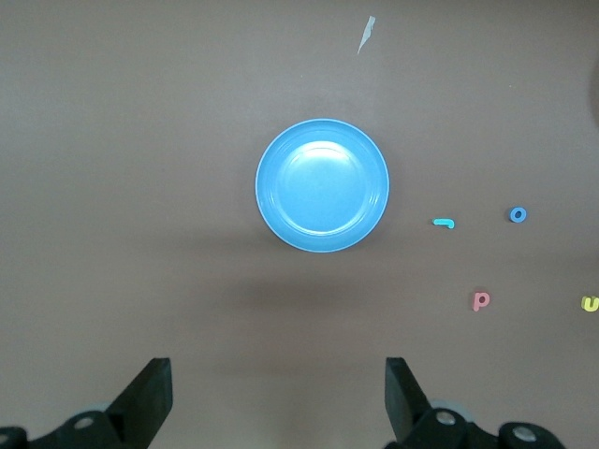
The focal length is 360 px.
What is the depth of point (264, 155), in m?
0.53
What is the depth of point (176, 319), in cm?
59.4
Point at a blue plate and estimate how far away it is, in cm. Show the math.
Position in the image: (321, 177)
Edges: (255, 185), (388, 185)
Size in the image = 388 - 255 = 133 px
Actual size ~ 19.7 cm
Distance = focal length * actual size / size in the image = 360 * 19.7 / 133 = 53.3 cm
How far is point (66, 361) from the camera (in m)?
0.61
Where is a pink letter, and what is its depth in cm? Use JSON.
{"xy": [481, 298], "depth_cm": 59.3}
